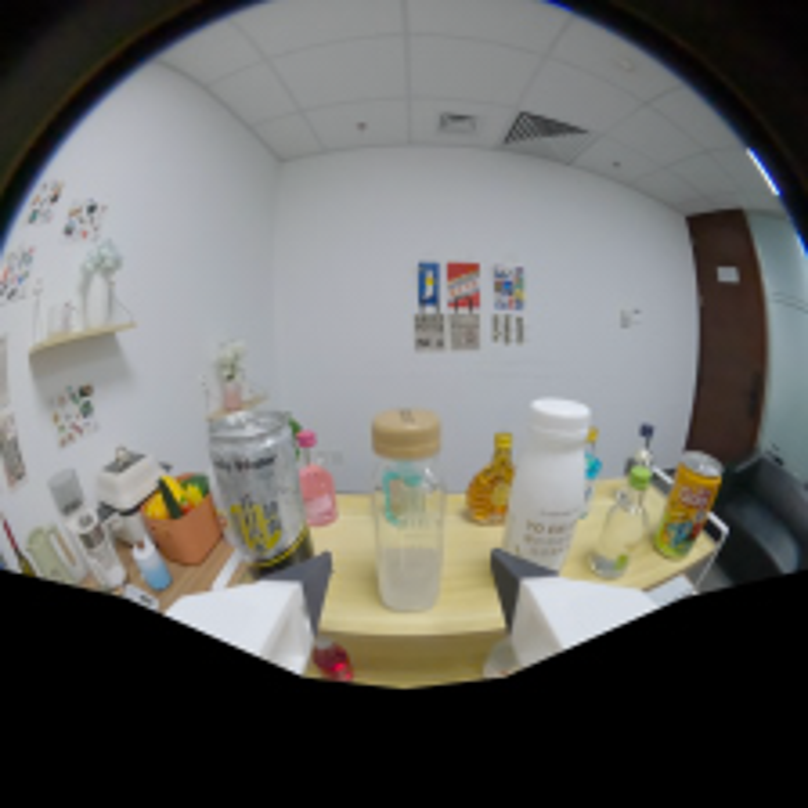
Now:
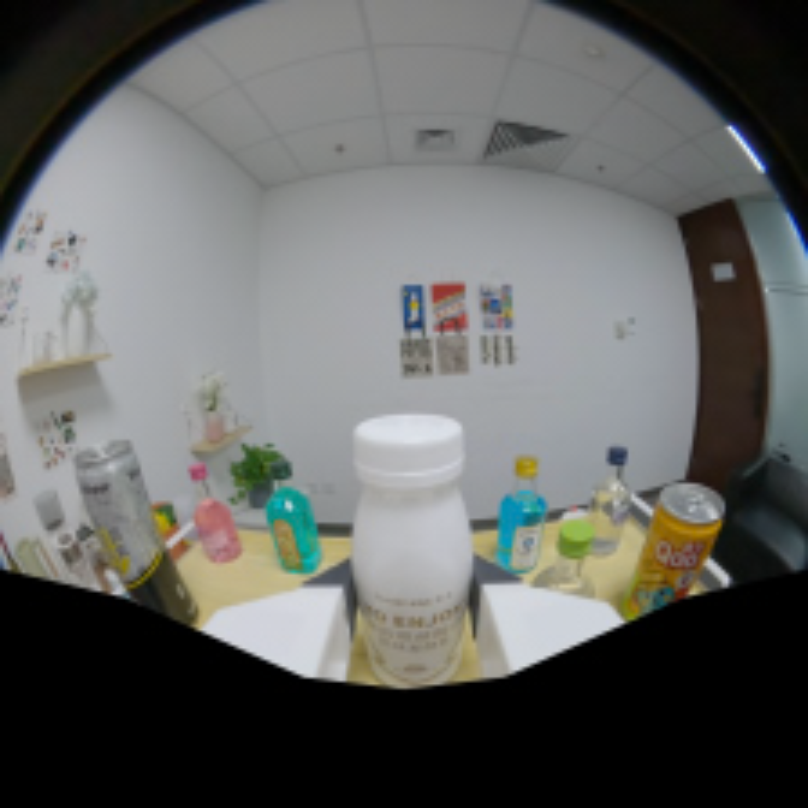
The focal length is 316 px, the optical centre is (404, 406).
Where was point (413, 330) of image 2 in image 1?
[427, 305]
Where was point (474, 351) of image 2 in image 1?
[485, 329]
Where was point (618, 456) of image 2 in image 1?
[648, 431]
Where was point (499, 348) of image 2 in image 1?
[510, 327]
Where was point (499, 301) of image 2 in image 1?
[512, 282]
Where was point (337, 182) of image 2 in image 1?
[356, 158]
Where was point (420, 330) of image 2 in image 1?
[434, 305]
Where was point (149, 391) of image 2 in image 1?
[169, 361]
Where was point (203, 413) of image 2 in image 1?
[221, 382]
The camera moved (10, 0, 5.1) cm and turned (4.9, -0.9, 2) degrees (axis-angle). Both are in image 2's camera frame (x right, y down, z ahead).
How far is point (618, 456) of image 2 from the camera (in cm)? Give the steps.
In image 1: (648, 431)
Lens distortion: too large to triangulate
Depth by eye ~ 21.2 cm
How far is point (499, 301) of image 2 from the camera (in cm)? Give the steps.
In image 1: (512, 282)
Lens distortion: too large to triangulate
Depth by eye ~ 182.4 cm
